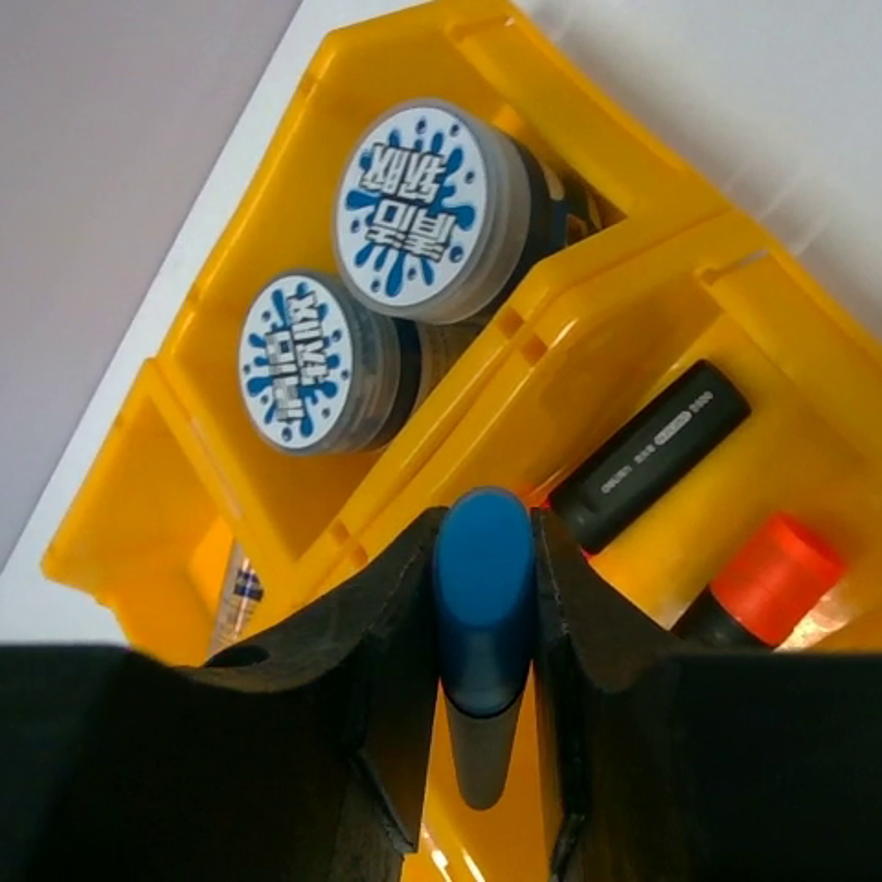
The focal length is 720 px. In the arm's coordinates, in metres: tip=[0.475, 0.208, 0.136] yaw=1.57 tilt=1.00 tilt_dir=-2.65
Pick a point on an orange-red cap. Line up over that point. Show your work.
Orange-red cap: at (776, 572)
Going straight down, the gripper lands at: (700, 485)
Error right in the image ≈ 0.030 m
Error up in the image ≈ -0.023 m
Image right, in the arm's axes = (cos(yaw), sin(yaw)) = (cos(1.57), sin(1.57)) = (0.001, 1.000)
Image up, in the arm's axes = (-sin(yaw), cos(yaw)) = (-1.000, 0.001)
Move = error right · image right + error up · image up = 0.030 · (0.001, 1.000) + (-0.023) · (-1.000, 0.001) = (0.023, 0.030) m
Goal = tip + move = (0.475, 0.208) + (0.023, 0.030) = (0.498, 0.238) m
Distance to move = √(0.023² + 0.030²) = 0.038 m
Lined up already (within 0.02 m)? 0.038 ≥ 0.02, so no
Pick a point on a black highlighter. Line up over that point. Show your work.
Black highlighter: at (647, 458)
Going straight down, the gripper lands at: (700, 485)
Error right in the image ≈ -0.012 m
Error up in the image ≈ 0.009 m
Image right, in the arm's axes = (cos(yaw), sin(yaw)) = (cos(1.57), sin(1.57)) = (0.001, 1.000)
Image up, in the arm's axes = (-sin(yaw), cos(yaw)) = (-1.000, 0.001)
Move = error right · image right + error up · image up = -0.012 · (0.001, 1.000) + 0.009 · (-1.000, 0.001) = (-0.009, -0.012) m
Goal = tip + move = (0.475, 0.208) + (-0.009, -0.012) = (0.466, 0.196) m
Distance to move = √((-0.009)² + (-0.012)²) = 0.015 m
Lined up already (within 0.02 m)? 0.015 < 0.02, so yes
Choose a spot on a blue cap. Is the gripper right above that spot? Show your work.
Blue cap: at (484, 596)
Going straight down, the gripper lands at: (700, 485)
Error right in the image ≈ 0.021 m, after correcting for the viewing angle (in raw pixels, the point is left of the landing spot)
Error up in the image ≈ -0.006 m
Image right, in the arm's axes = (cos(yaw), sin(yaw)) = (cos(1.57), sin(1.57)) = (0.001, 1.000)
Image up, in the arm's axes = (-sin(yaw), cos(yaw)) = (-1.000, 0.001)
Move = error right · image right + error up · image up = 0.021 · (0.001, 1.000) + (-0.006) · (-1.000, 0.001) = (0.006, 0.021) m
Goal = tip + move = (0.475, 0.208) + (0.006, 0.021) = (0.481, 0.229) m
Distance to move = √(0.006² + 0.021²) = 0.022 m
Lined up (within 0.02 m)? 0.022 ≥ 0.02, so no
